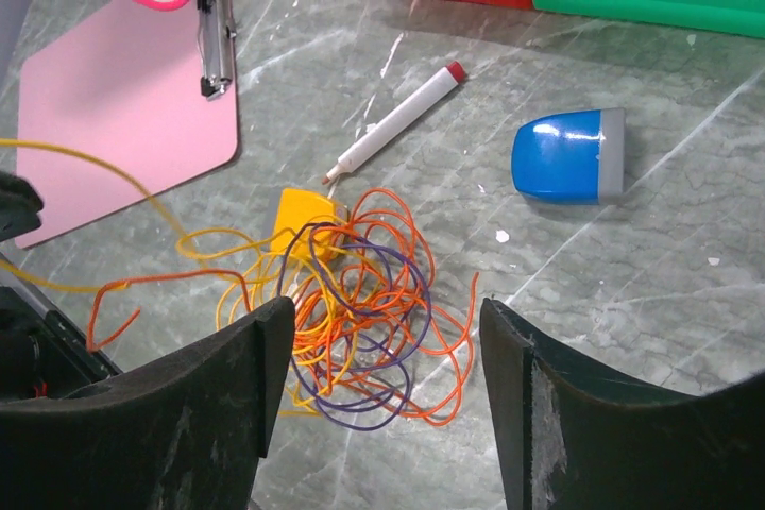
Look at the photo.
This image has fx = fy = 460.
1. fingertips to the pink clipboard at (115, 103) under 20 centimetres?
No.
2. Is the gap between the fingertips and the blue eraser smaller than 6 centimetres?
No.
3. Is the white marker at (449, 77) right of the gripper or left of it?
Right.
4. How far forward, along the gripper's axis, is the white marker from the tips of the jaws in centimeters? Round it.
17 centimetres.
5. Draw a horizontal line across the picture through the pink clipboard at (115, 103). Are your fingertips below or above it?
Below.
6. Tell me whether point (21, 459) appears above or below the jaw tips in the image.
Below.
